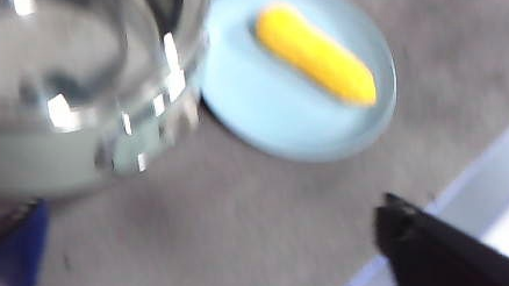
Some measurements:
- To centre the lid in the shot, which way should the camera pan, left or right? Format: JSON
- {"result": "left"}
- Starting from the middle of the photo, should the arm slide right or left to avoid the lid? Format: JSON
- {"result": "right"}
